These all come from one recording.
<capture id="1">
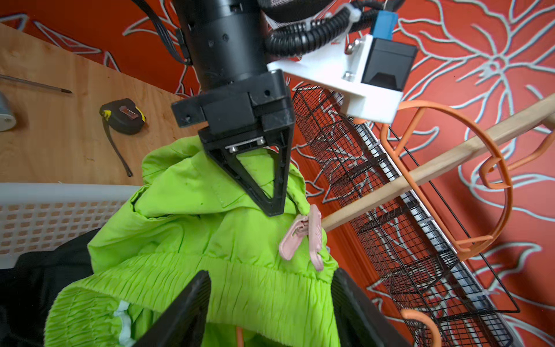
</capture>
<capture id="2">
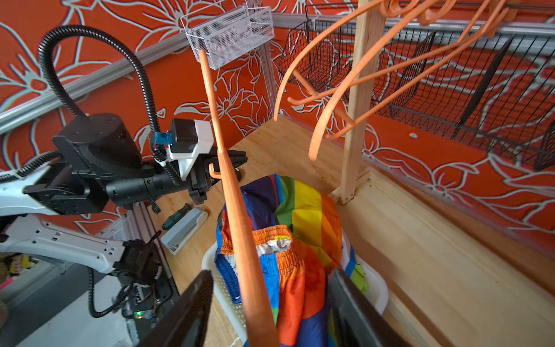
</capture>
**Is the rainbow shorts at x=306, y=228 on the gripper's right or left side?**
Right.

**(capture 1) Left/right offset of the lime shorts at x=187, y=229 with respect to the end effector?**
9.1 cm left.

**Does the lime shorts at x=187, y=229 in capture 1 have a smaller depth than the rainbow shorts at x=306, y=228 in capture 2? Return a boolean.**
True

